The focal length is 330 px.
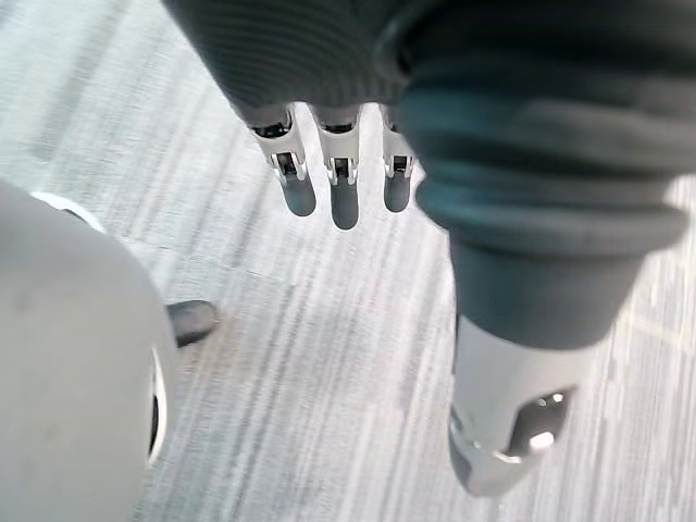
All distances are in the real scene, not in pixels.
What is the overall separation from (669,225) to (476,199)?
0.04 metres

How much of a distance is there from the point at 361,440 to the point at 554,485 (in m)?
0.58

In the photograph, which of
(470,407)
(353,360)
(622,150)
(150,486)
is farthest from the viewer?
(353,360)

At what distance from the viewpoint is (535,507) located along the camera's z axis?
0.80m

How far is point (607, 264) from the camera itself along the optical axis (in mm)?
65

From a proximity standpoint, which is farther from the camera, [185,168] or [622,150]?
[185,168]

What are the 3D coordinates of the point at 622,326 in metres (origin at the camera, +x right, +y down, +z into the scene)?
(0.812, 0.177, 1.028)

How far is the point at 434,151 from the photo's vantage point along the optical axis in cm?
6.0

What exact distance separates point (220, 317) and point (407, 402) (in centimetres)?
39.2

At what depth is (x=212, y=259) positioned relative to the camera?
20.66 inches

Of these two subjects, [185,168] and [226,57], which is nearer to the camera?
[226,57]

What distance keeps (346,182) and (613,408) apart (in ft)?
3.93

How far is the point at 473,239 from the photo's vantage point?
0.06 m

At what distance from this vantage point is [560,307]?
0.07 metres

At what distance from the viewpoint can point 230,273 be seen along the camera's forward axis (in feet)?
1.75

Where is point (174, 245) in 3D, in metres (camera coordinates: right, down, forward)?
(-0.280, -0.037, 0.504)

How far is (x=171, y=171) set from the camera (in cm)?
51.2

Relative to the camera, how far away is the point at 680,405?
1169 millimetres

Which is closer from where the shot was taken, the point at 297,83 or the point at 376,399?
the point at 297,83

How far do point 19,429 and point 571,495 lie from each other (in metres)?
1.14

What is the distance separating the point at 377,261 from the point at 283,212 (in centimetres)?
20.3

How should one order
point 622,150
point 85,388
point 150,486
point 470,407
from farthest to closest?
point 150,486 → point 85,388 → point 470,407 → point 622,150

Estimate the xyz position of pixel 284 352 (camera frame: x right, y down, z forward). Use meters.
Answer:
(-0.126, 0.141, 0.560)
